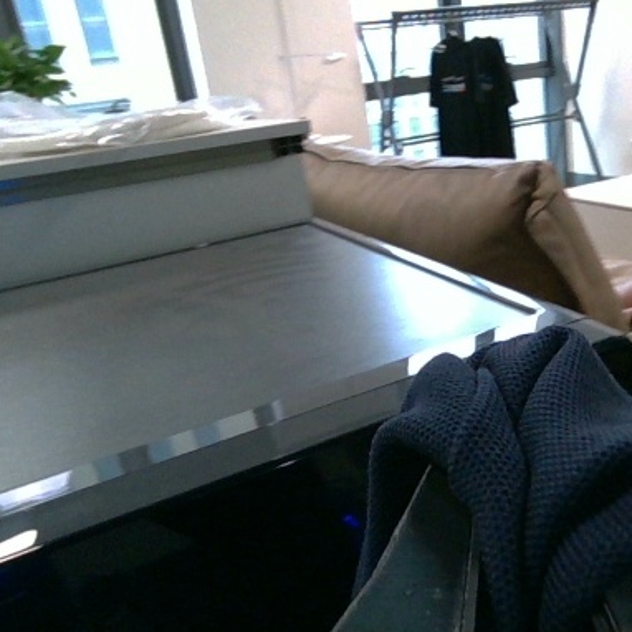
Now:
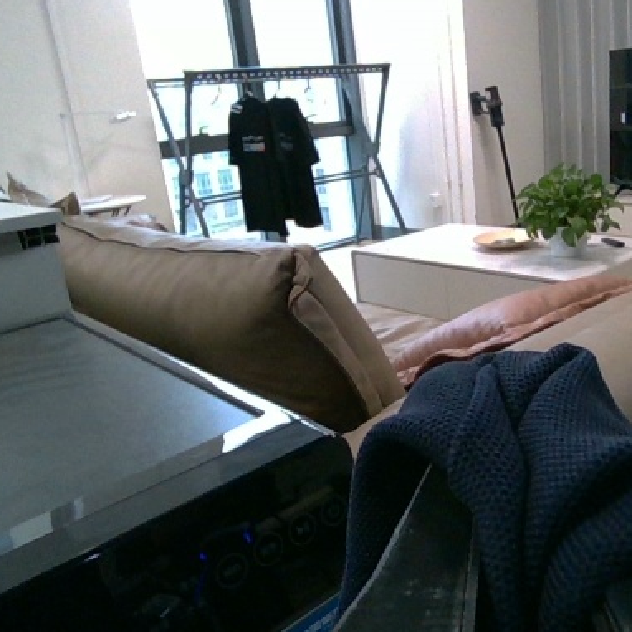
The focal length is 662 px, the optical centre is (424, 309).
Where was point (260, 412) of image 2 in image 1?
[532, 311]
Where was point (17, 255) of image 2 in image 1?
[268, 163]
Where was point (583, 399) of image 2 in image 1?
on the gripper
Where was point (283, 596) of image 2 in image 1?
hidden
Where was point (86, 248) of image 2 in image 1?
[316, 169]
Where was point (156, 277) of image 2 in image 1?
[385, 194]
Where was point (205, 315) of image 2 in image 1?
[436, 231]
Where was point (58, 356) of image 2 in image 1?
[311, 254]
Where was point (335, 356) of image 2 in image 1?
[567, 280]
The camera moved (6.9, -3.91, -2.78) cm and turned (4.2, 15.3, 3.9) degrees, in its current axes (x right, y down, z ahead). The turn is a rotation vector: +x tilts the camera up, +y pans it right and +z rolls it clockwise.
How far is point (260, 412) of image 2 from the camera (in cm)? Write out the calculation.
Match in image 1: (532, 311)
Lens distortion: small
Without the rotation = (532, 311) rotated by (-4.2, -15.3, -3.9) degrees = (356, 358)
Shift in x = 356 - 260 = 96 px
Pixels from centre = 356 - 424 = -68 px
Depth = (focal length * move right - pixels from centre * move ahead) / shift = (662 * 6.9 - (-68) * (-2.78)) / 96 = (4567.8 - 189.04) / 96 = 4378.76 / 96 = 45.6 cm
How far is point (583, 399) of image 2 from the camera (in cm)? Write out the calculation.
Match in image 1: it moves with the camera, so can't triangulate
Depth ≈ 8.4 cm
